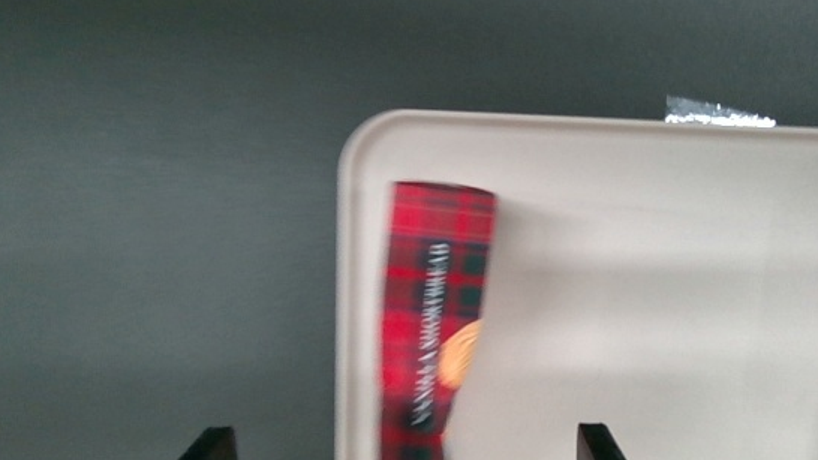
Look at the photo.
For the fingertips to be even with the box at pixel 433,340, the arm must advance 6 centimetres.
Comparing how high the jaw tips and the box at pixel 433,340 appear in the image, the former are lower.
